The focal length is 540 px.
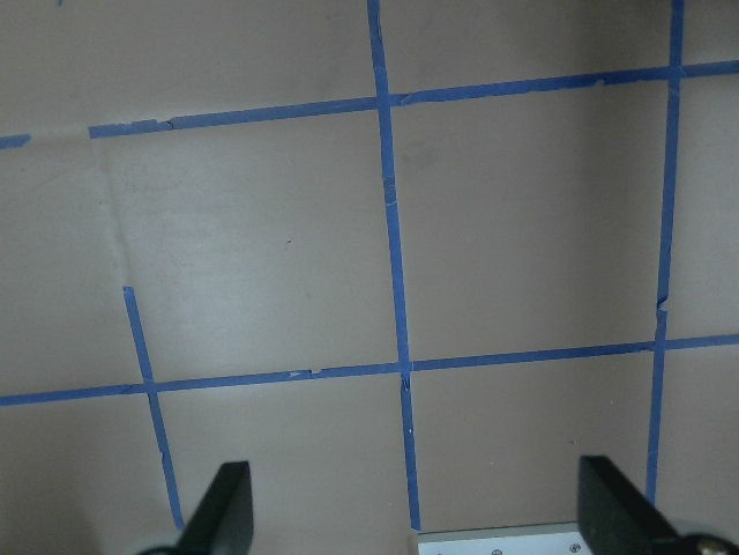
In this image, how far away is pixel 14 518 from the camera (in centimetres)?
56.3

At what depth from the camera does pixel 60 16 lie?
1.396 ft

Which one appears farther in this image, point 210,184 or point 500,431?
point 500,431

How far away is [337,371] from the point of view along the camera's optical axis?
1.666ft

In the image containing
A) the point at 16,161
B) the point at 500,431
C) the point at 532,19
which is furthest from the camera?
the point at 500,431

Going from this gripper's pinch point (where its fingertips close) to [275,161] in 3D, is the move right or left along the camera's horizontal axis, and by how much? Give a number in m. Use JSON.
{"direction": "left", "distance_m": 0.093}

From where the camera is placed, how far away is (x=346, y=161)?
1.486 ft

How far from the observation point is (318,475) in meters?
0.541

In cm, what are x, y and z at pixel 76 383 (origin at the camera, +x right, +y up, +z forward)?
(-28.4, -10.2, 51.6)

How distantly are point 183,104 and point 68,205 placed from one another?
0.137 m

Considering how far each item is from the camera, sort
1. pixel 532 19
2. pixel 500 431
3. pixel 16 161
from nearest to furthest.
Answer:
1. pixel 532 19
2. pixel 16 161
3. pixel 500 431

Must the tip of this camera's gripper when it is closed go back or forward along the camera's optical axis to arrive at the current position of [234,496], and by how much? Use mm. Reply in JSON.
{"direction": "back", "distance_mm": 31}

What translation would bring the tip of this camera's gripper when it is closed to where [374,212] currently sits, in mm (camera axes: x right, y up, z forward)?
(-9, 114, 304)

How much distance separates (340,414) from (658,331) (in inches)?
12.07

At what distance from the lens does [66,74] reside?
437 millimetres

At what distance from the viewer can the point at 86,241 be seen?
47.6 cm

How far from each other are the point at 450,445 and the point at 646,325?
0.704ft

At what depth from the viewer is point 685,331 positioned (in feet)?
1.612

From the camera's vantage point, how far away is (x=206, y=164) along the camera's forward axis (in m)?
0.456

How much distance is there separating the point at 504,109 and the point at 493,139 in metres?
0.025

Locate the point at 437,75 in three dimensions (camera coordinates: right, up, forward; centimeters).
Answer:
(5.2, 16.3, 43.3)

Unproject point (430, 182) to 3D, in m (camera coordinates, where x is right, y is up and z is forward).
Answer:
(0.049, 0.081, 0.457)

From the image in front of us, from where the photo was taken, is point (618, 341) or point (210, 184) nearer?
point (210, 184)

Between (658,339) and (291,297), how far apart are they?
1.113 feet

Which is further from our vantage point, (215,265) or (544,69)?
(215,265)

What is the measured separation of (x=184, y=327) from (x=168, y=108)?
0.637 feet

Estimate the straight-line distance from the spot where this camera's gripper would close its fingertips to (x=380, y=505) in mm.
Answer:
427
